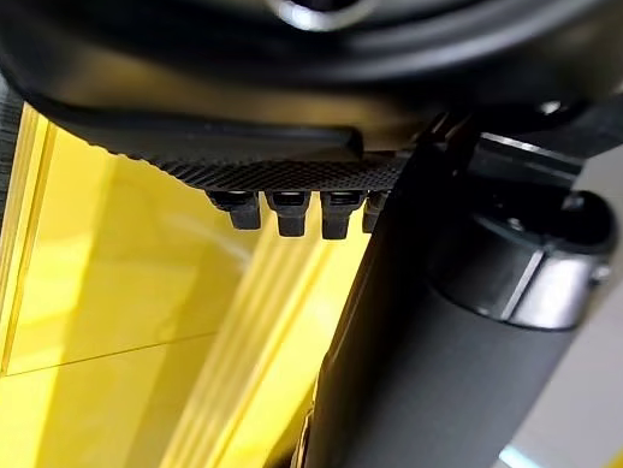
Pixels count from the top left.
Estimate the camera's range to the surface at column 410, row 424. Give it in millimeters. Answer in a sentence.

Relative to the camera, the surface at column 410, row 424 sits at a depth of 67 mm.

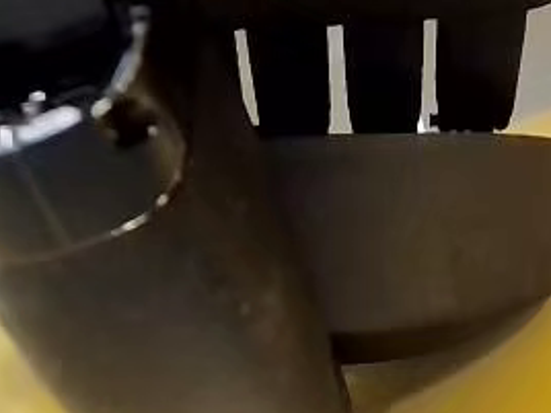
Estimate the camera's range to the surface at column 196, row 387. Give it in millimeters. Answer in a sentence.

Relative to the camera, the surface at column 196, row 387 sits at a depth of 66 mm.

